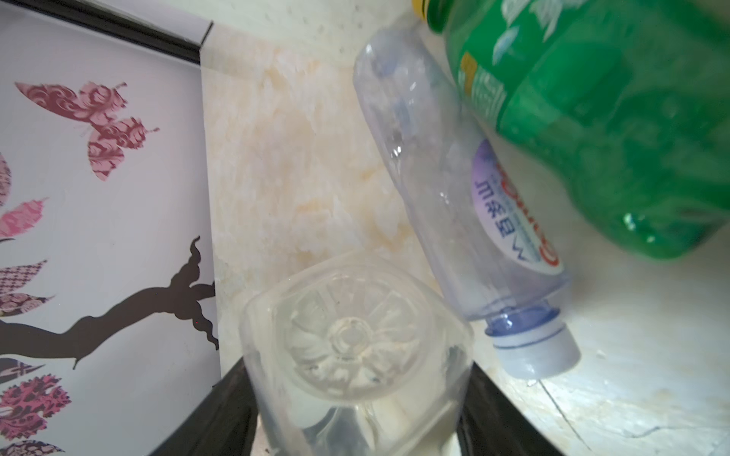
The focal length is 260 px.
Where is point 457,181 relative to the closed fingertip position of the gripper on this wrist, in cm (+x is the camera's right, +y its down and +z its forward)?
(5.0, -6.6, 2.6)

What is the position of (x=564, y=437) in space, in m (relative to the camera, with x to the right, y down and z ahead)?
(0.110, 0.108, 0.134)

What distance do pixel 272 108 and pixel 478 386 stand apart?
351 mm

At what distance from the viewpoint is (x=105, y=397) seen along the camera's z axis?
0.478m

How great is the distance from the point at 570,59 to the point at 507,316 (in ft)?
0.309

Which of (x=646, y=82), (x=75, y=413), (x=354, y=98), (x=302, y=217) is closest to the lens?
(x=646, y=82)

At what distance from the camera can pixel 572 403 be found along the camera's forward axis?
131 mm

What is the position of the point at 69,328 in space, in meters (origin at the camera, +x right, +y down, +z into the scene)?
(-0.502, 0.186, 0.451)

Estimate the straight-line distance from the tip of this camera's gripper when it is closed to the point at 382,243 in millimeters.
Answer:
128

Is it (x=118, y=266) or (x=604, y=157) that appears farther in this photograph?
(x=118, y=266)

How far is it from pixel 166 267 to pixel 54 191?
215 mm

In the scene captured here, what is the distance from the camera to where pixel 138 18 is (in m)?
0.515

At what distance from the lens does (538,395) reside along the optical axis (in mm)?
142

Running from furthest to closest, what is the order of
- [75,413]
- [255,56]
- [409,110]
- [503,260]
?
[75,413], [255,56], [409,110], [503,260]

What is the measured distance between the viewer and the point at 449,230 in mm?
120

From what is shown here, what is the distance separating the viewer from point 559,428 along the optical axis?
136mm

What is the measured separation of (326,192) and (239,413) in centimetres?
20.5

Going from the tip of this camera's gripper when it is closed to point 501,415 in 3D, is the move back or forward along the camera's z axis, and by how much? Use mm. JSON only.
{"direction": "back", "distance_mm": 31}

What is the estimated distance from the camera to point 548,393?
0.455 ft

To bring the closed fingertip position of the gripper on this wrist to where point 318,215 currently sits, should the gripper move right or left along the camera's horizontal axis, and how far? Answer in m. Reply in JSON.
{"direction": "left", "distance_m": 0.037}

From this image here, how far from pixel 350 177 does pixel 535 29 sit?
0.169 meters

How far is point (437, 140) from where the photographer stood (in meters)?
0.132

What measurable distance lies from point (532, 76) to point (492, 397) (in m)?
0.097

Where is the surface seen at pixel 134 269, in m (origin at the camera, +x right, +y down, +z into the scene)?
(-0.443, 0.100, 0.517)

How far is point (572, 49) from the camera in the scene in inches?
3.20

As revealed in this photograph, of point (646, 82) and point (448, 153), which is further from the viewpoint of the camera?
point (448, 153)

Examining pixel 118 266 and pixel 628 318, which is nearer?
pixel 628 318
